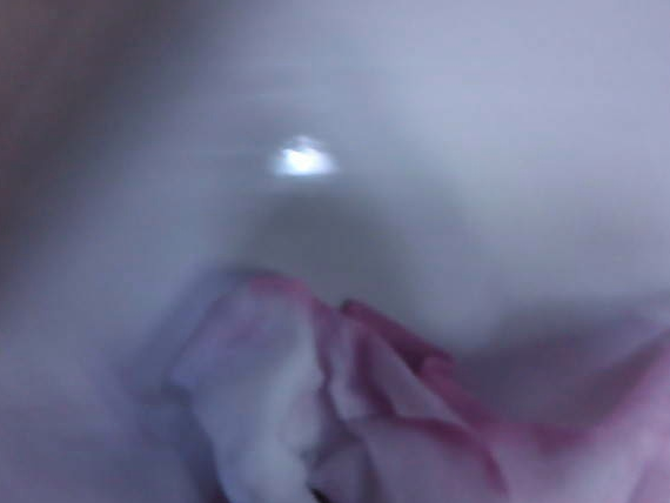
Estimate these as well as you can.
Prompt: What distance separates the crumpled wet wipes near (342, 429) from point (218, 435)? Roughly is fine. Answer in a sentence.
Response: My estimate is 1 inch.

Prompt: Distance from point (476, 388) to point (171, 194)? Roughly is fine. Tell me briefly.
Response: Approximately 3 inches.

Prompt: How far into the scene is point (127, 279), counting from the camera? Roughly is fine. Tell me briefly.
Response: Close to 4 inches.

Prompt: What's the straight distance from point (262, 206) over to point (518, 413)? Roughly is fine. Tell me briefly.
Response: Around 3 inches.

Prompt: what is distance of point (171, 194) to the camera
Roughly is fine. Tell me briefly.
Response: About 4 inches.

Prompt: Taking 6 inches as the threshold, is the crumpled wet wipes near (342, 429) beyond it from the camera? (Y/N)
Response: N.

Prompt: Range to point (518, 413)? Roughly is fine. Answer in a sentence.
Response: It's roughly 4 inches from the lens.

Prompt: At what distance from the camera does point (476, 388) appear? Roughly is fine. Tell me briefly.
Response: 5 inches from the camera.

